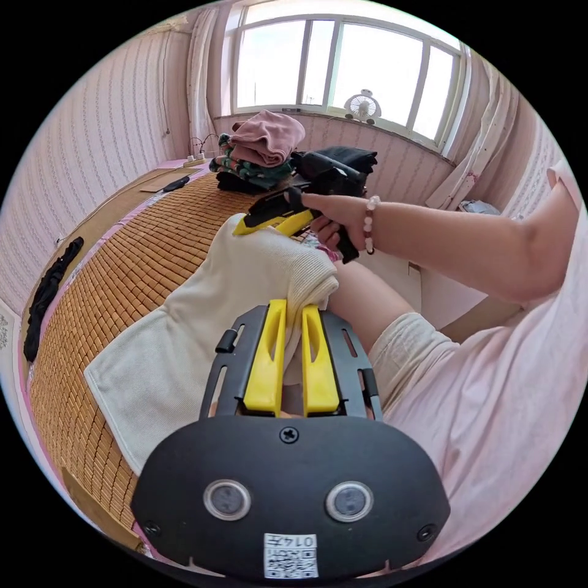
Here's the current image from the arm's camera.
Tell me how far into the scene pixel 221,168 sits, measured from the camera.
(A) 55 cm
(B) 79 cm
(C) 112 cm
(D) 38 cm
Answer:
A
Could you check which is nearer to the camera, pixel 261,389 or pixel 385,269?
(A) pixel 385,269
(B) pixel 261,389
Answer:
B
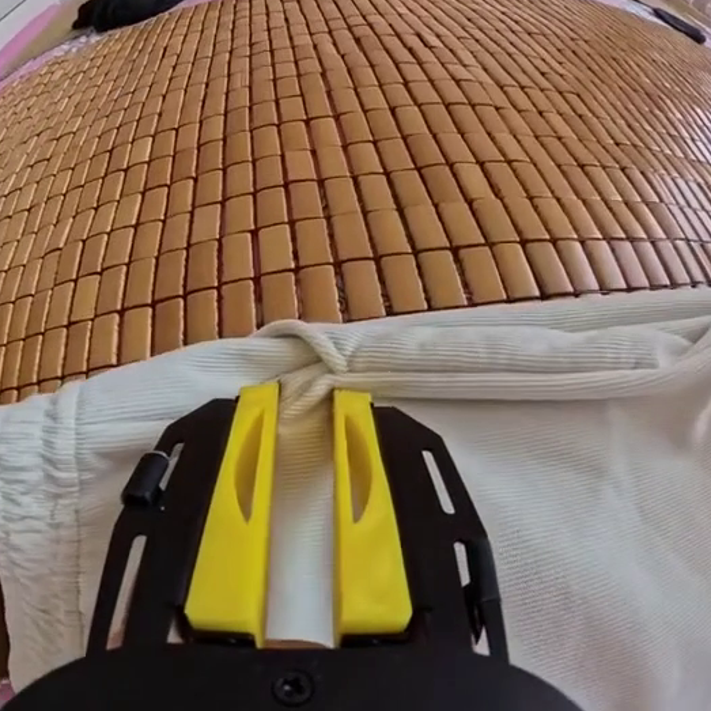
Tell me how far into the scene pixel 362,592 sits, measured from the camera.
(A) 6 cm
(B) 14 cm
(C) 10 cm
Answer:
A
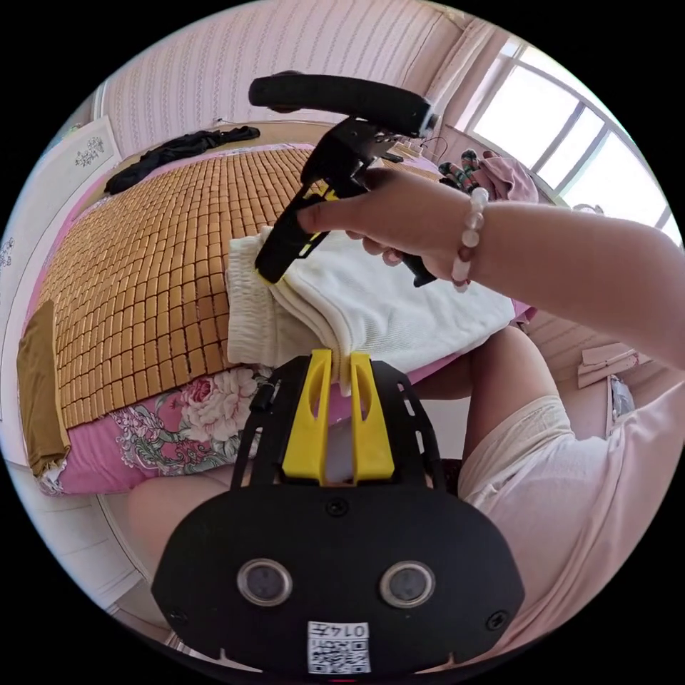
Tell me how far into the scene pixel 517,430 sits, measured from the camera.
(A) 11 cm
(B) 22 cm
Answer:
B
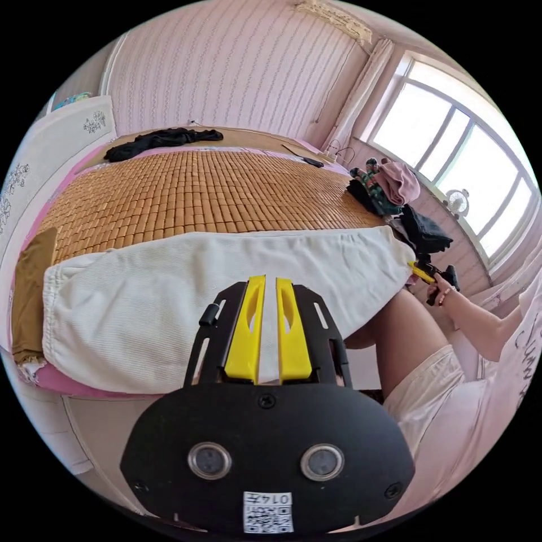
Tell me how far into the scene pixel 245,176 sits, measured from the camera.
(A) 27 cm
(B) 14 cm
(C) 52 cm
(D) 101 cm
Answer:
C
